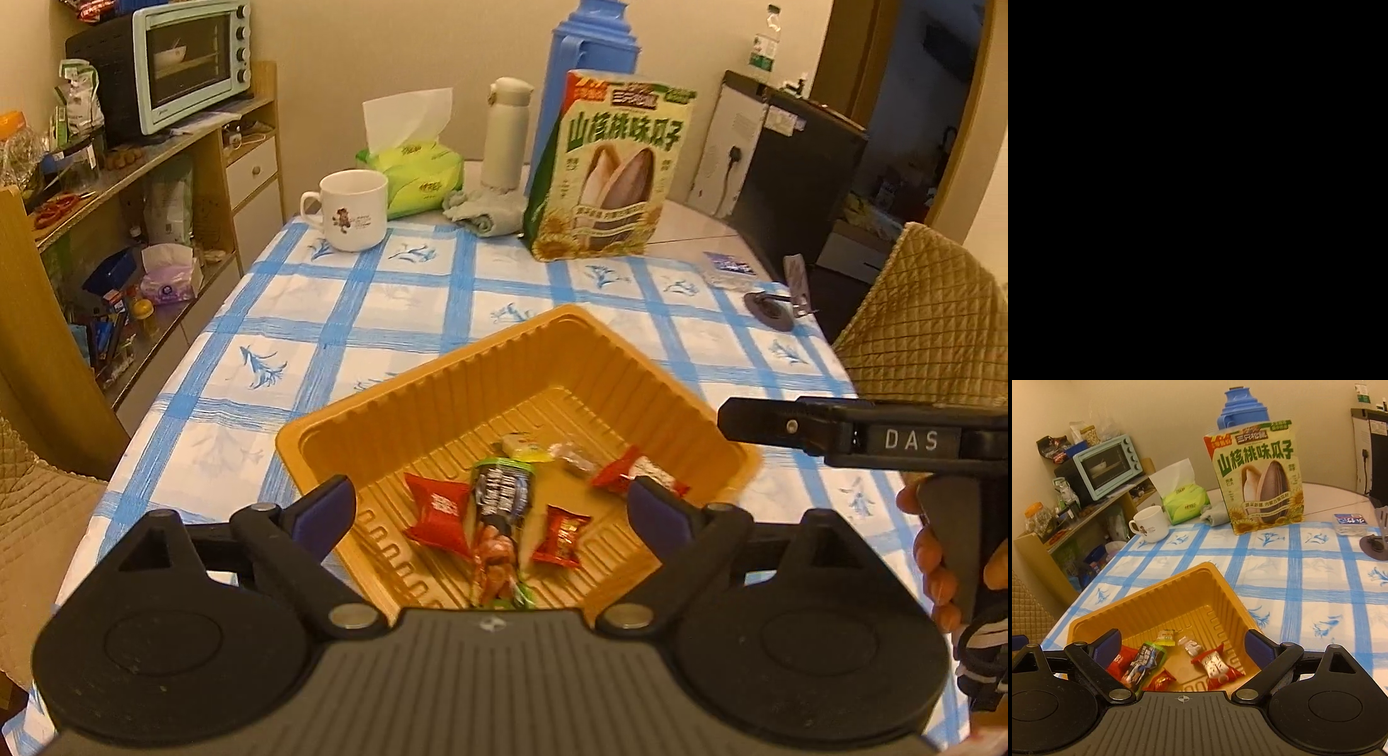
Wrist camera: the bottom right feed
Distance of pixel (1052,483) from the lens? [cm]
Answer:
102.0
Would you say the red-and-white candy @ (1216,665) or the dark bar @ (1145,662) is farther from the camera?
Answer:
dark bar
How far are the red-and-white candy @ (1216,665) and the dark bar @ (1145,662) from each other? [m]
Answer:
0.108
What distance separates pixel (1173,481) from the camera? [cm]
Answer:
61.9
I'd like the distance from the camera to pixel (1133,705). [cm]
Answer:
4.9
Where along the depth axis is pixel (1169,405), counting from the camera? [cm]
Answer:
96.9
